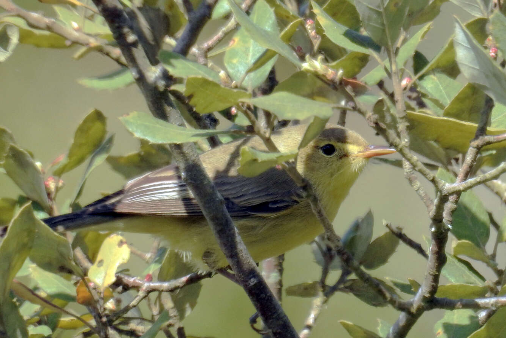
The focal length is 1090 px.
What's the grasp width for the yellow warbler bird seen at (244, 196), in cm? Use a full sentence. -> Measured across, the yellow warbler bird seen at (244, 196) comes to 4.1 cm.
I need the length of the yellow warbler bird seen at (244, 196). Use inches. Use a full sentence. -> The actual length of the yellow warbler bird seen at (244, 196) is close to 4.7 in.
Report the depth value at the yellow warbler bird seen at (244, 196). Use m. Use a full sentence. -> From where the picture was taken, the yellow warbler bird seen at (244, 196) is about 0.387 m away.
